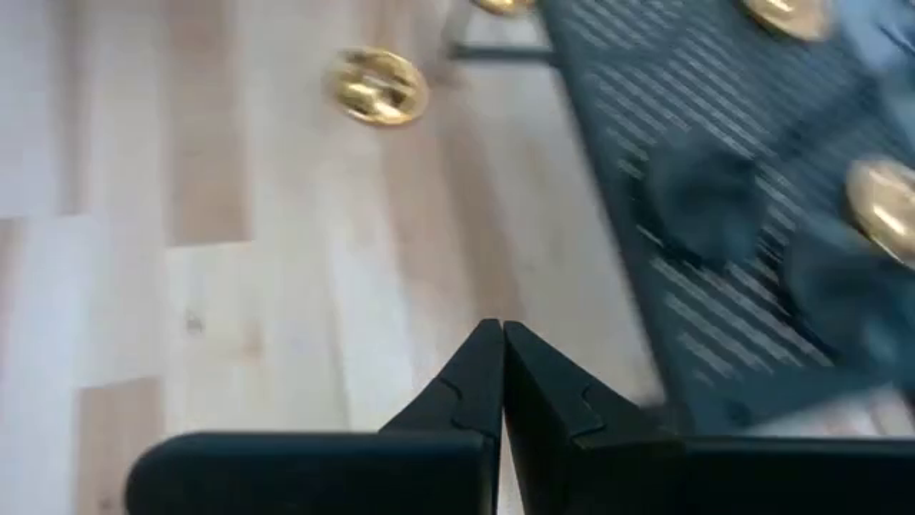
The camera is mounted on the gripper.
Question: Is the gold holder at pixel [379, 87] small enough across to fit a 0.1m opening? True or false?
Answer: true

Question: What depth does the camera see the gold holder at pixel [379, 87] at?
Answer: 34.3cm from the camera.

